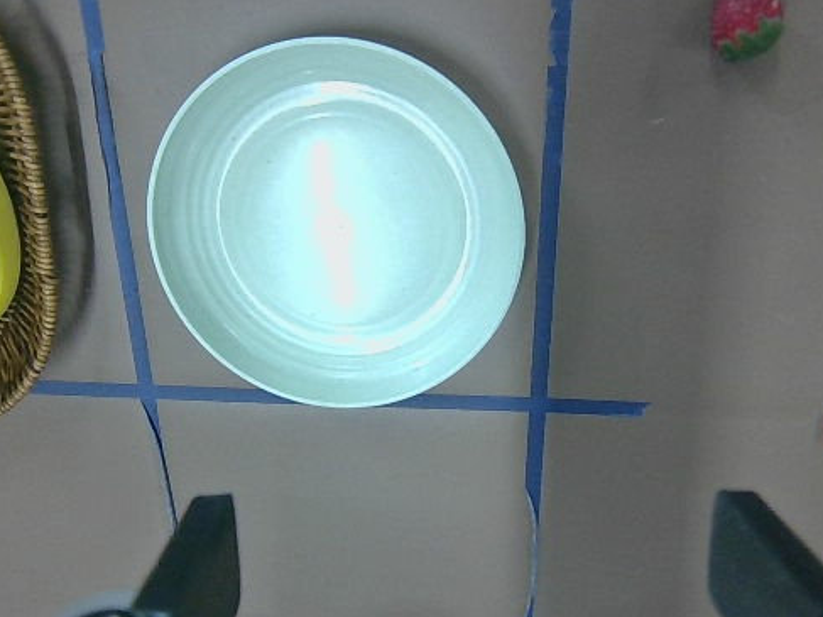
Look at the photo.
Between the red strawberry at (746, 21) and the plate, the one closer to the camera is the red strawberry.
The plate measures eight inches across.
The segment joining the plate at (337, 229) and the red strawberry at (746, 21) has a length of nine inches.
